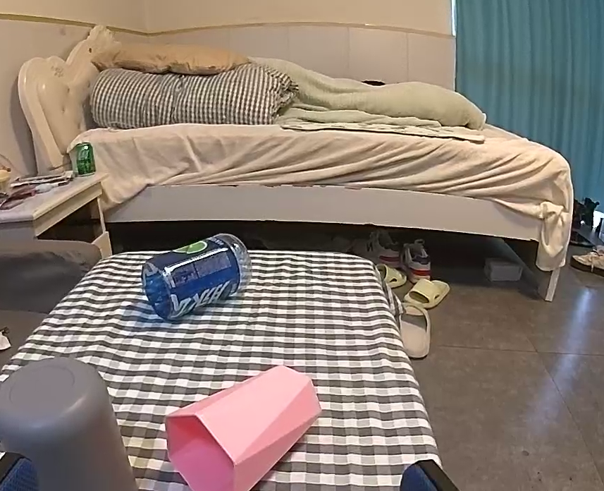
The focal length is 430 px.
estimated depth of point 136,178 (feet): 5.0
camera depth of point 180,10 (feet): 8.6
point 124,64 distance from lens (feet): 5.8
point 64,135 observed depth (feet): 5.0
